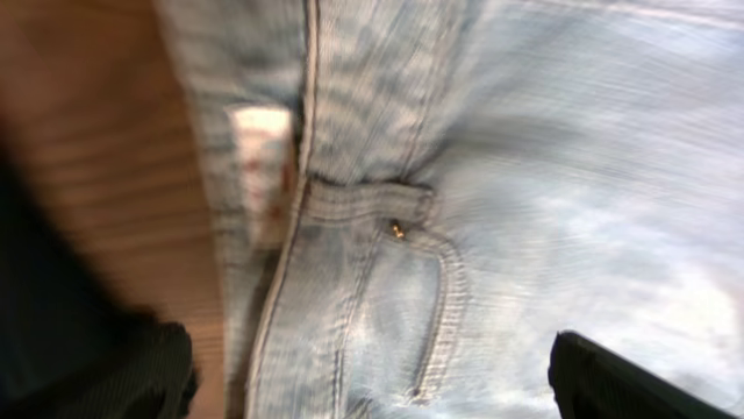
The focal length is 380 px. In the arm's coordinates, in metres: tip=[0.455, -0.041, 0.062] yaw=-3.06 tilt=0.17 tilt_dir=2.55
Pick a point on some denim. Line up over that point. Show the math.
Denim: at (523, 127)
Going straight down, the gripper lands at: (349, 205)
Offset right in the image: about 0.067 m
Offset up in the image: about 0.031 m
Image right, in the arm's axes = (cos(yaw), sin(yaw)) = (cos(-3.06), sin(-3.06)) = (-0.997, -0.082)
Image up, in the arm's axes = (-sin(yaw), cos(yaw)) = (0.082, -0.997)
Move = offset right * image right + offset up * image up = 0.067 * (-0.997, -0.082) + 0.031 * (0.082, -0.997) = (-0.064, -0.036) m
Goal = tip + move = (0.455, -0.041) + (-0.064, -0.036) = (0.391, -0.077) m
Length of the move = sqrt((-0.064)^2 + (-0.036)^2) = 0.073 m
Lined up already (within 0.02 m)? 0.073 >= 0.02, so no
